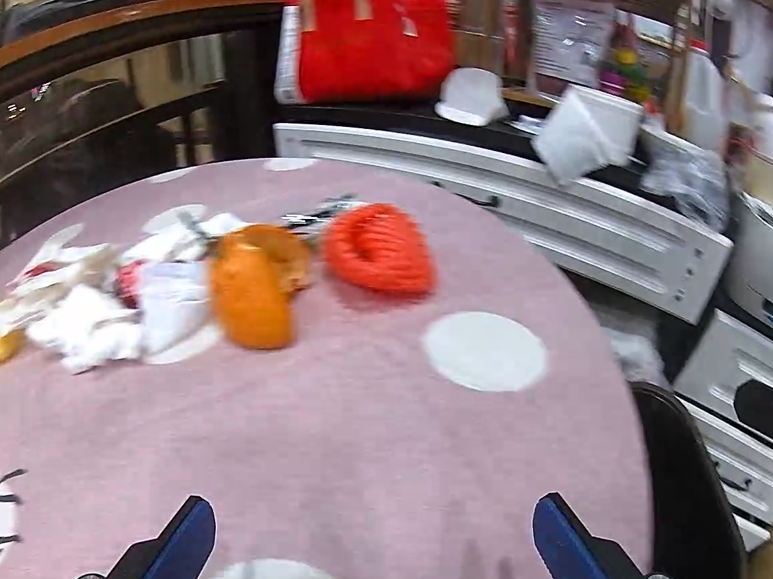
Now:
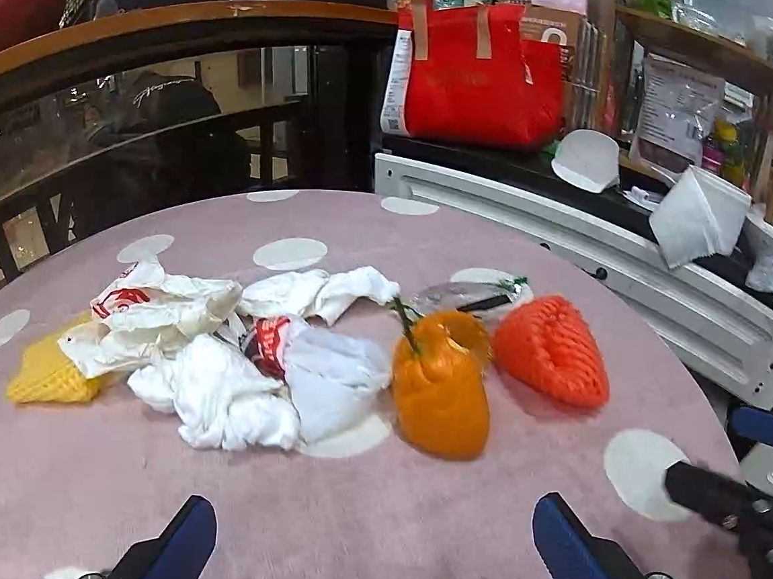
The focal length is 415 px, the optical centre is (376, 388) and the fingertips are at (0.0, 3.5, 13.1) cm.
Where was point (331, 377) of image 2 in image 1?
[170, 298]
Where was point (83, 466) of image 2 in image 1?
out of view
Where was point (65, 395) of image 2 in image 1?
out of view
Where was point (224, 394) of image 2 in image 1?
[88, 324]
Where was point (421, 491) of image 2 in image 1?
[234, 378]
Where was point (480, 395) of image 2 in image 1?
[274, 288]
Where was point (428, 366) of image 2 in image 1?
[223, 268]
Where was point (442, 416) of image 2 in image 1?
[239, 309]
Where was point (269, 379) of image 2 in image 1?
[128, 309]
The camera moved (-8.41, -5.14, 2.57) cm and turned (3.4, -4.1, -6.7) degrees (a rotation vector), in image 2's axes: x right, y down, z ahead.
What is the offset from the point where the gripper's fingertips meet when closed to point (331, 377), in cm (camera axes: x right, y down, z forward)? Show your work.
Same point in image 1: (170, 298)
Lens distortion: too large to triangulate
Depth ≈ 22.7 cm
Right of the camera = (x − centre x) × depth / focal length = (331 − 376) × 22.7 / 415 = -2.5 cm
Down from the camera = (y − centre y) × depth / focal length = (377 − 388) × 22.7 / 415 = -0.6 cm
Offset = (right, down, depth) − fingertips = (-2.5, -0.6, 22.7) − (0.0, 3.5, 13.1) = (-2.5, -4.1, 9.6) cm
Between the fingers? no
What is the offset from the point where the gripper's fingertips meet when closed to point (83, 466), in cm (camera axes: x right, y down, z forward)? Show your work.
Same point in image 1: out of view, so can't triangulate
Depth ≈ 19.7 cm
Right of the camera ≈ -17.3 cm
Down from the camera ≈ 4.6 cm
Offset = (right, down, depth) − fingertips = (-17.3, 4.6, 19.7) − (0.0, 3.5, 13.1) = (-17.3, 1.1, 6.6) cm
Between the fingers? no
